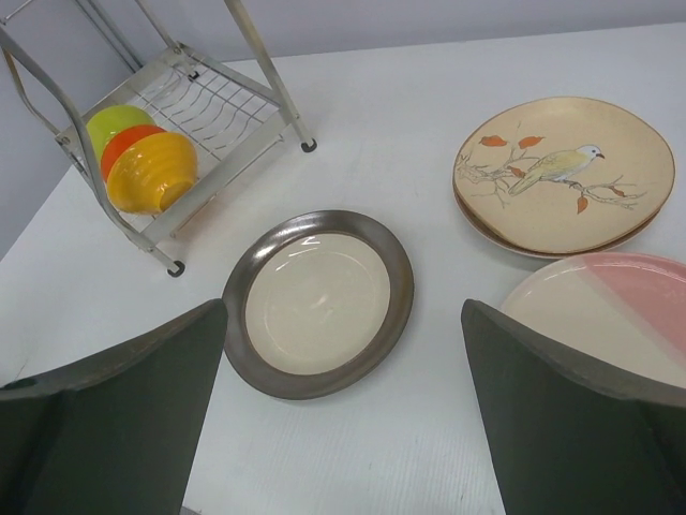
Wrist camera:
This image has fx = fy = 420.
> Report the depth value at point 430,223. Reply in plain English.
The depth is 49.2 centimetres.
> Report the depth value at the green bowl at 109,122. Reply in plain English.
The depth is 54.7 centimetres.
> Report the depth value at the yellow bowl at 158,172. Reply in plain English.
The depth is 49.0 centimetres.
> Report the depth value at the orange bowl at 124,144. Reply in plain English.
The depth is 50.6 centimetres.
